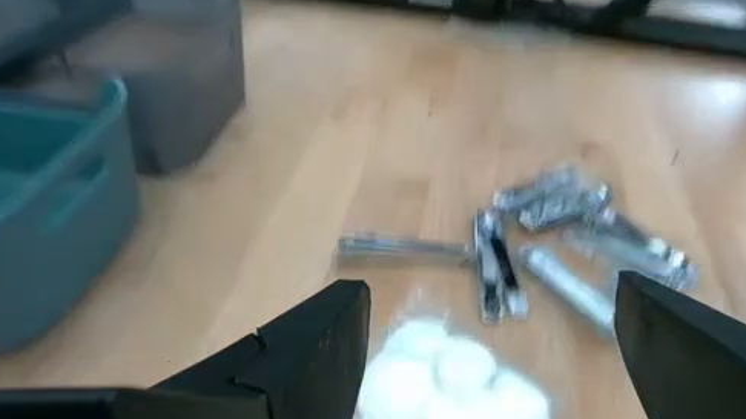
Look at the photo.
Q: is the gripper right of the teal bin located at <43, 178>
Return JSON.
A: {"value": true}
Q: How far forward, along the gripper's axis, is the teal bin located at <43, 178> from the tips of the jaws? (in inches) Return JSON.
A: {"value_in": 3.8}
